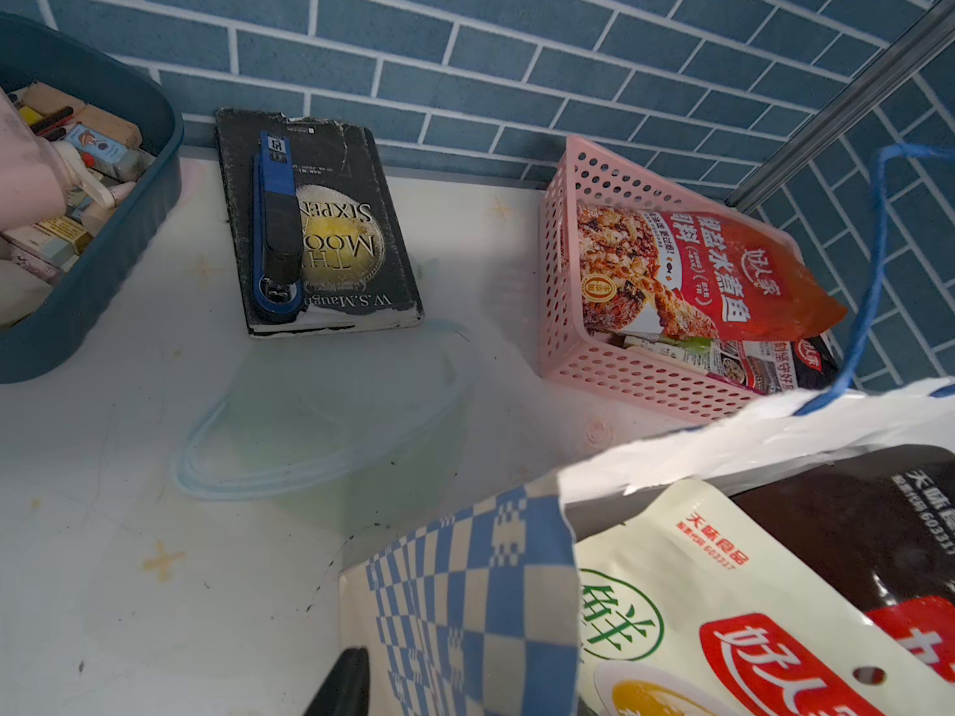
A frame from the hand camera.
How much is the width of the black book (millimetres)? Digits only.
146

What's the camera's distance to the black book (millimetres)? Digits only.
387

